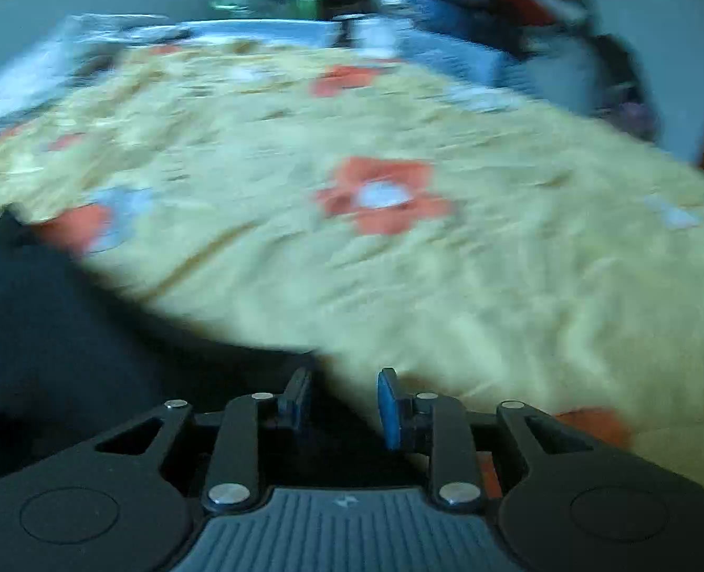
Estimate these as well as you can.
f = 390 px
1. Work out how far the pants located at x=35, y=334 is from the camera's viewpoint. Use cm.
12.1 centimeters
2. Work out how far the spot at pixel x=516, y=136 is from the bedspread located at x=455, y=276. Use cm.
24.8 centimeters
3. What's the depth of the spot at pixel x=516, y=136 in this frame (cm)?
37.0 centimeters
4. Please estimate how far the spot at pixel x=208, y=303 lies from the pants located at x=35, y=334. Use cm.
9.2 centimeters
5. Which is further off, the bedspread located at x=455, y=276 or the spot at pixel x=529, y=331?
the bedspread located at x=455, y=276
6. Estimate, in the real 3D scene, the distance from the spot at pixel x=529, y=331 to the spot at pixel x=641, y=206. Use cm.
21.9 centimeters
